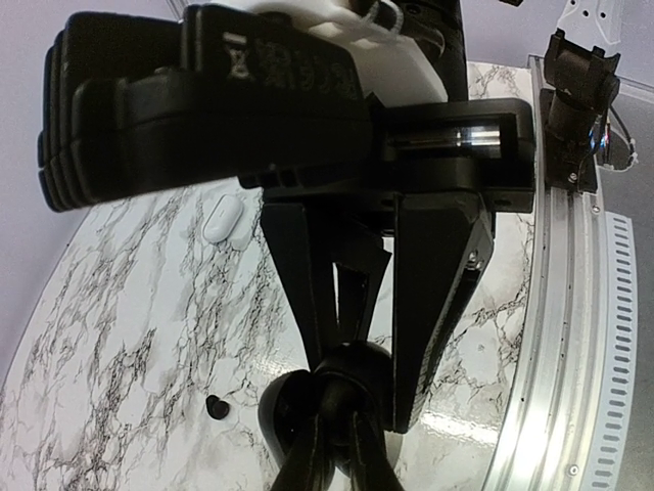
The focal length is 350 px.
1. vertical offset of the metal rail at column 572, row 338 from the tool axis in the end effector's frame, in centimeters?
It's 9.4 centimeters down in the gripper's frame.
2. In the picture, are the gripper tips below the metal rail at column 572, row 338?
Yes.
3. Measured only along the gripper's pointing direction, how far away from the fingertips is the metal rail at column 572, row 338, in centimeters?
The metal rail at column 572, row 338 is 14.3 centimeters ahead.
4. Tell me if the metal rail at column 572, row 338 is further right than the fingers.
yes
